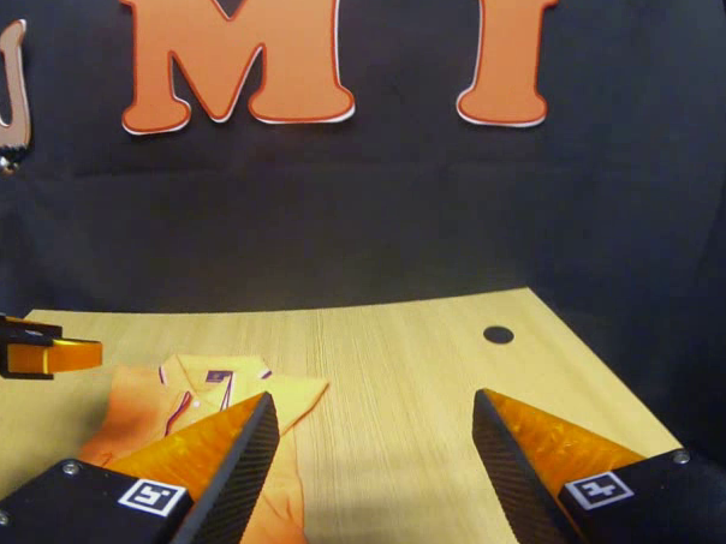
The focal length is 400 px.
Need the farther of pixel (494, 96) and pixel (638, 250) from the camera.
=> Pixel (638, 250)
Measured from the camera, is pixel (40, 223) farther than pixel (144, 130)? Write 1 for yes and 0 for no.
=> 1
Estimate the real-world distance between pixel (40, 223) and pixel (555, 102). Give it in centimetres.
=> Roughly 93.4 cm
